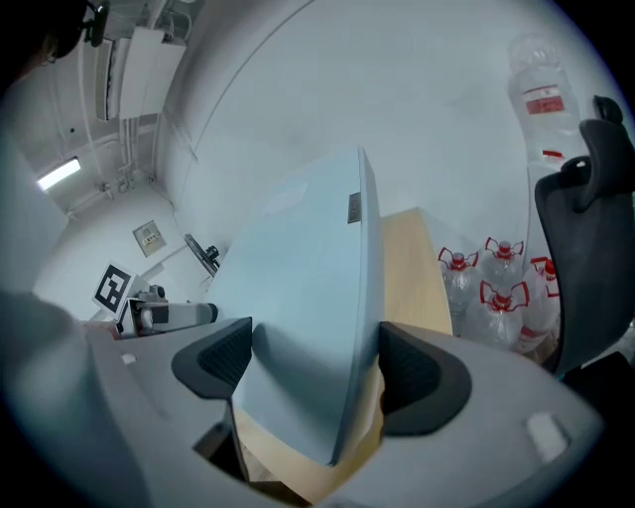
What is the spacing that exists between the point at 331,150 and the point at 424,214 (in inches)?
26.40

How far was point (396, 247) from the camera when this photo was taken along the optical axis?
1.877 ft

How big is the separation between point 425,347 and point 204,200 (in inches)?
95.09

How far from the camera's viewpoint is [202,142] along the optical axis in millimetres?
1246

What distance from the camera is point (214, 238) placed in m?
2.136

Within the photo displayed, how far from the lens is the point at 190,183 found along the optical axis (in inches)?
67.96

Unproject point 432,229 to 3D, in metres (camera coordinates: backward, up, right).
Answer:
(-0.770, 0.116, 0.710)

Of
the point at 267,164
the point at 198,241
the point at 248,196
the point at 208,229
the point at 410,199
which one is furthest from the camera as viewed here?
the point at 198,241

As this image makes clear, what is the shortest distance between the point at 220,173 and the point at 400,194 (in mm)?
1679

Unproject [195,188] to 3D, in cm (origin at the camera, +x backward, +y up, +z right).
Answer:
(-172.2, 86.3, -167.6)

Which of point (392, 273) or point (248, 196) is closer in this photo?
point (392, 273)

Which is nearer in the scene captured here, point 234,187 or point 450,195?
point 450,195

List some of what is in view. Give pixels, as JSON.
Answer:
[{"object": "folder", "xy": [303, 328]}]

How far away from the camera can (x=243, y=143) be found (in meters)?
1.059

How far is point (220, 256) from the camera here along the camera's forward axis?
89.89 inches

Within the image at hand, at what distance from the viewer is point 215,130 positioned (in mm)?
1098

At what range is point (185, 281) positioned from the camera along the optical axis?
9.678 ft

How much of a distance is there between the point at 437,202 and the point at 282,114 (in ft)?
3.694
